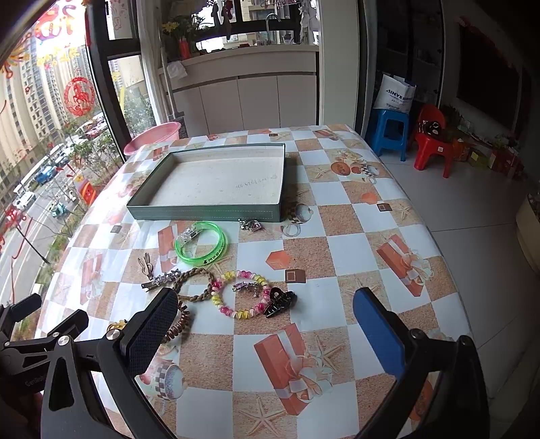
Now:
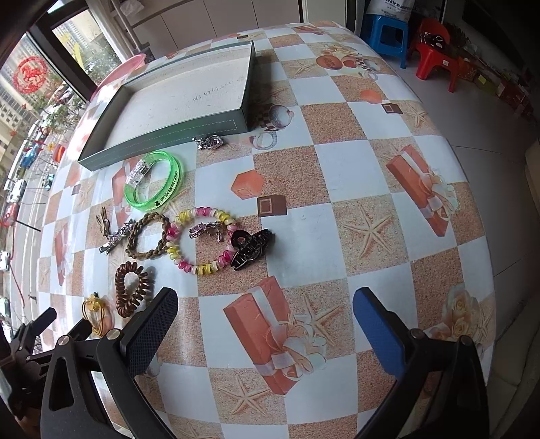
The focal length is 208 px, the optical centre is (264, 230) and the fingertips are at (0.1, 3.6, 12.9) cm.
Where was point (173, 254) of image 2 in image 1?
[217, 301]
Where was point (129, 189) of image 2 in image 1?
[178, 246]
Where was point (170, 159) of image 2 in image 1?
[219, 231]
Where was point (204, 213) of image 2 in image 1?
[245, 275]
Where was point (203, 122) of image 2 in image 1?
[247, 208]
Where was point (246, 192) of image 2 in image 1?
[277, 265]
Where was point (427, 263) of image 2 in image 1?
[407, 315]
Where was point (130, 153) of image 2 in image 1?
[179, 216]
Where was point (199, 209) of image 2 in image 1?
[242, 272]
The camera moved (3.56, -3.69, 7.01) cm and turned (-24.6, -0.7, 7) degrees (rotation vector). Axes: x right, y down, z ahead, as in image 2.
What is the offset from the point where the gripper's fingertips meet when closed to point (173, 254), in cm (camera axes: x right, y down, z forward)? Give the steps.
In image 1: (217, 301)
Lens distortion: too large to triangulate
Depth ≈ 17.9 cm
Right of the camera ≈ -8.4 cm
Down from the camera ≈ 2.2 cm
Offset = (right, down, depth) - fingertips = (-8.4, 2.2, 17.9) - (0.1, 3.6, 12.9) = (-8.5, -1.4, 5.0) cm
If I closed now, would that point be between the fingertips? no
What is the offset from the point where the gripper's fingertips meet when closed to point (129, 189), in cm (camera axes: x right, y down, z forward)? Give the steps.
In image 1: (178, 246)
Lens distortion: too large to triangulate
Depth ≈ 21.2 cm
Right of the camera ≈ -16.5 cm
Down from the camera ≈ -5.0 cm
Offset = (right, down, depth) - fingertips = (-16.5, -5.0, 21.2) - (0.1, 3.6, 12.9) = (-16.6, -8.6, 8.3) cm
If I closed now, would that point be between the fingertips? no
